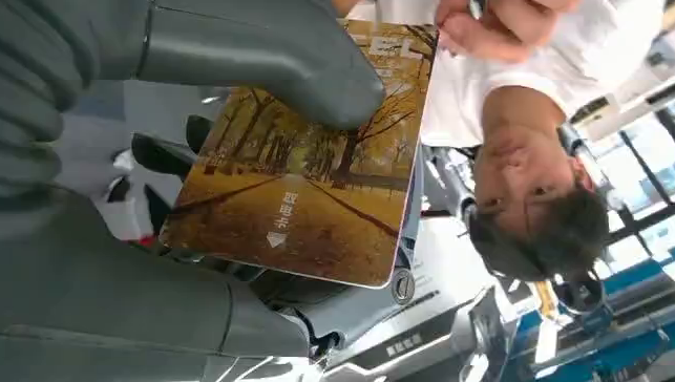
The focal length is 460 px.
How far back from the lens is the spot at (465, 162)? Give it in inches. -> 74.3
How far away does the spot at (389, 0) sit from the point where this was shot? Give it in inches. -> 31.5
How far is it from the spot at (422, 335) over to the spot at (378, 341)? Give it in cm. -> 77.4
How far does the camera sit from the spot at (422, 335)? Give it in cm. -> 739.6
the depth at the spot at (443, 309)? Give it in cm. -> 730.7
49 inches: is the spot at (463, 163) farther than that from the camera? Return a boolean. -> true
